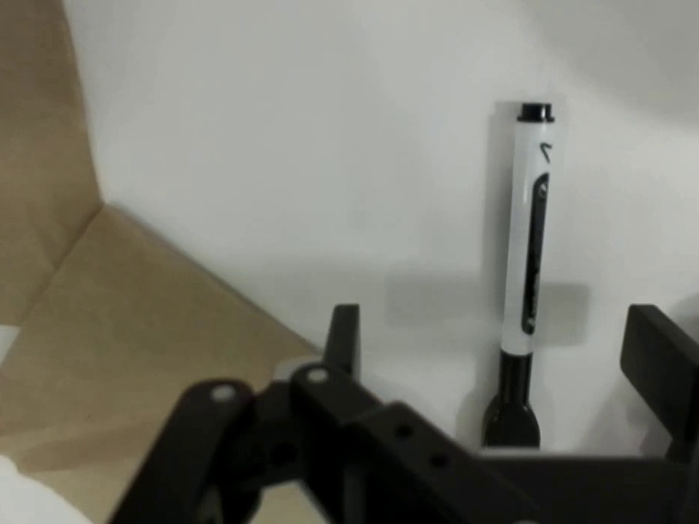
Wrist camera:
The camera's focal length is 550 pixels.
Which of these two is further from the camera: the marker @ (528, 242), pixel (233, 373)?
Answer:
pixel (233, 373)
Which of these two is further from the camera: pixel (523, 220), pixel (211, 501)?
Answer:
pixel (523, 220)
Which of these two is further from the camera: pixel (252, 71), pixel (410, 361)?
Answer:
pixel (410, 361)
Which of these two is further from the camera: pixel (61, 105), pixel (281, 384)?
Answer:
pixel (61, 105)
